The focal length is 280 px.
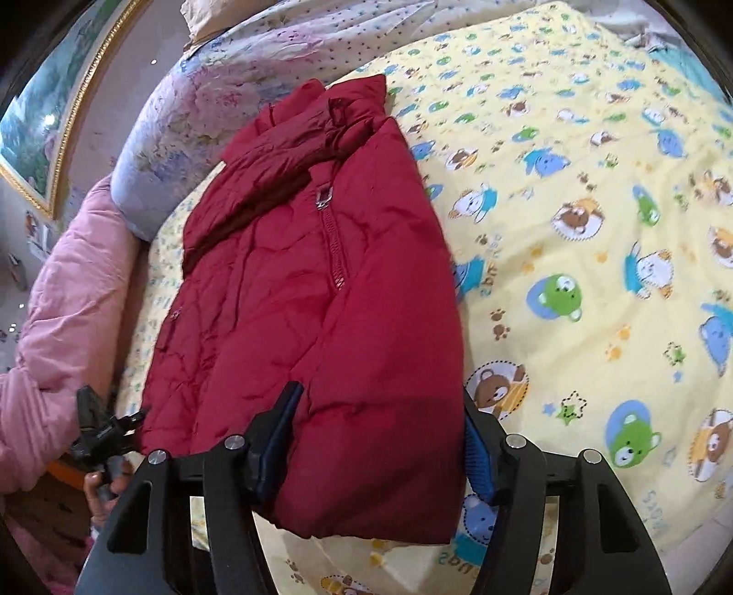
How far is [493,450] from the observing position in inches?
2.81

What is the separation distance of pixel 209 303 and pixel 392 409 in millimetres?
306

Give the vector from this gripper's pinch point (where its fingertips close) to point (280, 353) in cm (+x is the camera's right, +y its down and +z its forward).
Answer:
(-5.0, -1.4, 1.8)

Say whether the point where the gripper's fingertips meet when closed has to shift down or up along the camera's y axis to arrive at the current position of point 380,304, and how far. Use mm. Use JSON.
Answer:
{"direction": "up", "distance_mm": 39}

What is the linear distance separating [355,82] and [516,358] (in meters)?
0.404

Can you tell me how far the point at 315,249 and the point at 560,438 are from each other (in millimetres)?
205

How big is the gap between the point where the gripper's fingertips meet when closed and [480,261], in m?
0.087

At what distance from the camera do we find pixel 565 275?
108mm

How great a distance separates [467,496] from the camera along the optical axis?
0.283ft

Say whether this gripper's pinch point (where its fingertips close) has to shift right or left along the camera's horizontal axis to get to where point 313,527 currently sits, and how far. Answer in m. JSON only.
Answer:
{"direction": "left", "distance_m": 0.019}

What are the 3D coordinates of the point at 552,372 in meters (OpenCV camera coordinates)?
(0.072, 0.024, 0.094)

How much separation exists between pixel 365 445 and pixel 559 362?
0.264 feet

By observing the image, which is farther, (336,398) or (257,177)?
(257,177)

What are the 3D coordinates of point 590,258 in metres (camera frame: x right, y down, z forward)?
(0.103, -0.025, 0.102)

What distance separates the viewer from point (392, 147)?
20.4cm

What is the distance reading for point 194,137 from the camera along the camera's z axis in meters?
0.501

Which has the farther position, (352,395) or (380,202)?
(380,202)

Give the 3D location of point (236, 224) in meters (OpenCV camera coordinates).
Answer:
(-0.192, -0.125, 0.361)

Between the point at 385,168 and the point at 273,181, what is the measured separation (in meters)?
0.194

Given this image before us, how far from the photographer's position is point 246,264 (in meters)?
0.297

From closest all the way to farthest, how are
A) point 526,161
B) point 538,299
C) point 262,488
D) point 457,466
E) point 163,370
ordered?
point 262,488 → point 457,466 → point 538,299 → point 526,161 → point 163,370

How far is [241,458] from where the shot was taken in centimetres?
6.9

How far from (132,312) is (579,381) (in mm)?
1021

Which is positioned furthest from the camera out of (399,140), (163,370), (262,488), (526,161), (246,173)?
(246,173)

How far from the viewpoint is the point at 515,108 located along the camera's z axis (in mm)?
189

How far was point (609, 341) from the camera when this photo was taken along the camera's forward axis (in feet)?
0.271
